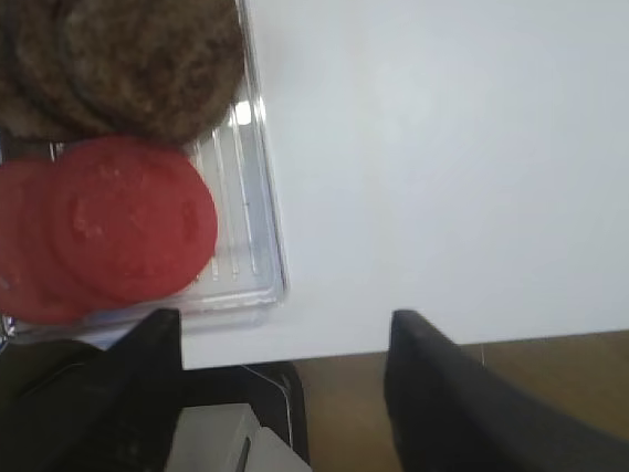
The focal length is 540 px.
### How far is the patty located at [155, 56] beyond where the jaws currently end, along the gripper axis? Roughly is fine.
about 16cm

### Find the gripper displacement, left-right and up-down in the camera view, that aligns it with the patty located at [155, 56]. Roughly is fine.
6cm left / 5cm up

